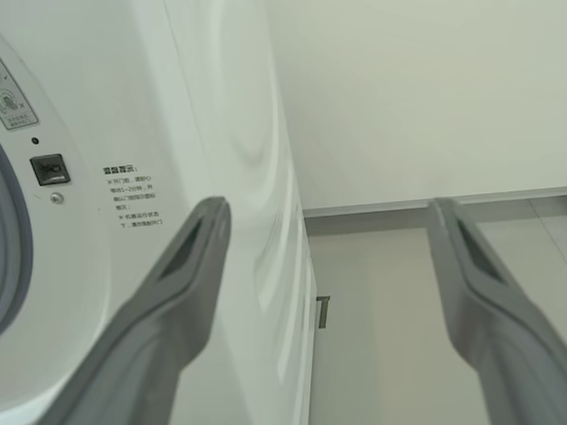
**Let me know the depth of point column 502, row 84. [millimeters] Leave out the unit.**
862

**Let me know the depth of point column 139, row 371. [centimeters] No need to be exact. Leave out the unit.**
7

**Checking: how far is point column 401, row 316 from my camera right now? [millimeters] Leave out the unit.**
818

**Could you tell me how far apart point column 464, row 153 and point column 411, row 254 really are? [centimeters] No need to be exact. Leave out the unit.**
22

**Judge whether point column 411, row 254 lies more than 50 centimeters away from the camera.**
Yes.

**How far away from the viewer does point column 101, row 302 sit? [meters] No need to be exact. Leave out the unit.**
0.37

